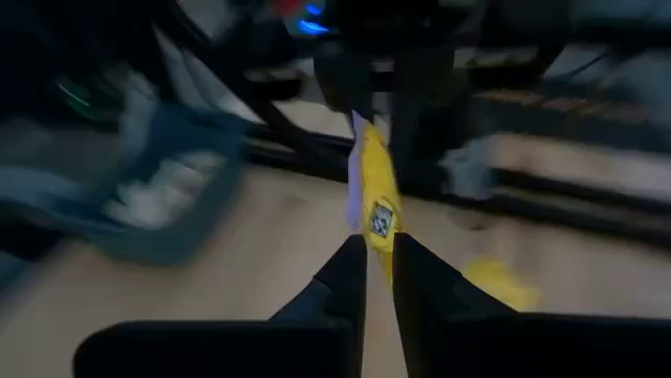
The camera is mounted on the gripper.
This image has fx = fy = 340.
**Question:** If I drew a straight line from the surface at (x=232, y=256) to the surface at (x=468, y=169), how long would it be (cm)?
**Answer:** About 31.1 cm

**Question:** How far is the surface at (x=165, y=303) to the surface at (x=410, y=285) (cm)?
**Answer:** About 32.3 cm

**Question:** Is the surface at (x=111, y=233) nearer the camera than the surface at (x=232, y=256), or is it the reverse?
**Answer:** The surface at (x=111, y=233)

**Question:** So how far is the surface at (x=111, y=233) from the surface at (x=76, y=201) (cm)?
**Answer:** About 7.9 cm

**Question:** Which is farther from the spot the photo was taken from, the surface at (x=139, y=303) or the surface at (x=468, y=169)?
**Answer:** The surface at (x=468, y=169)

